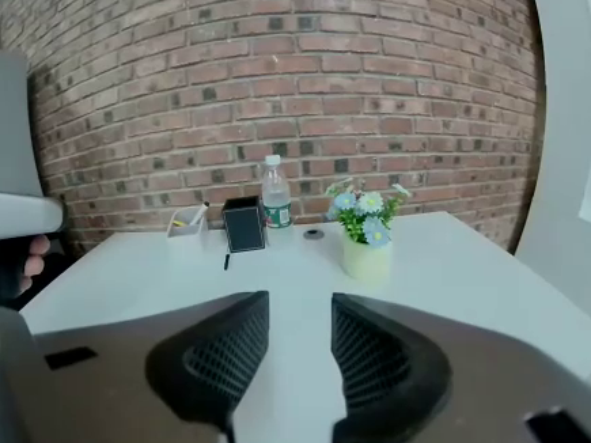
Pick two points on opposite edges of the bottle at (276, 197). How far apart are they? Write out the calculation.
Actual size ≈ 16.3 cm
Opposite edges: (276, 155), (276, 227)
Apparent size = 227 − 155 = 72 px
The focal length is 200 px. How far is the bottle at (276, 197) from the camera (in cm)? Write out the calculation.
Distance from the camera = focal length × actual size ÷ apparent size = 200 × 16.3 ÷ 72 = 45.3 cm
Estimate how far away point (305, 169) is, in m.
0.592
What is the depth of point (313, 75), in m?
0.509
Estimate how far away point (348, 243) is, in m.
0.383
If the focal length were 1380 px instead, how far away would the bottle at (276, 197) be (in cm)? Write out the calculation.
Distance from the camera = focal length × actual size ÷ apparent size = 1380 × 16.3 ÷ 72 = 312.4 cm
